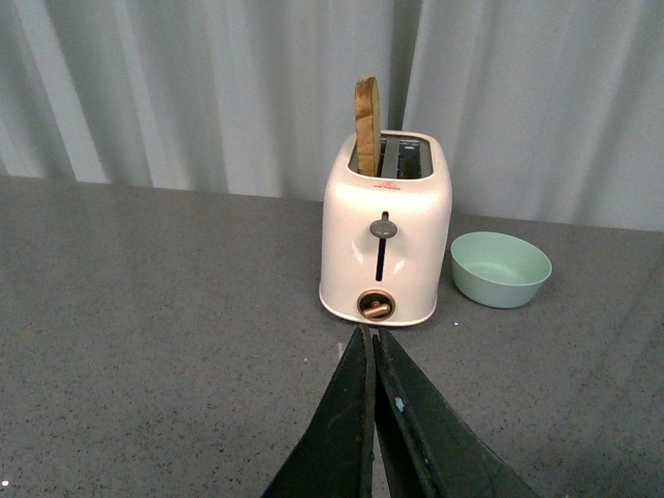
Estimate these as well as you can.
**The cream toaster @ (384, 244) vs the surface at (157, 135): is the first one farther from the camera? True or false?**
false

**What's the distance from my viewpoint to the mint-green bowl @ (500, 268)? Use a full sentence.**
The mint-green bowl @ (500, 268) has a depth from the camera of 55.8 cm.

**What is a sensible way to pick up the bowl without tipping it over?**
Grip it gently by the rim and lift it straight up, keeping it level.

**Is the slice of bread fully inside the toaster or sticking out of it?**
The slice of bread is sticking up out of the toaster.

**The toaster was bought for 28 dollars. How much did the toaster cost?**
The toaster cost 28 dollars.

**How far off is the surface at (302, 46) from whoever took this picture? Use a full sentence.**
The surface at (302, 46) lies at roughly 61.5 cm from the camera.

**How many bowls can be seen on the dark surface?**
There is one bowl.

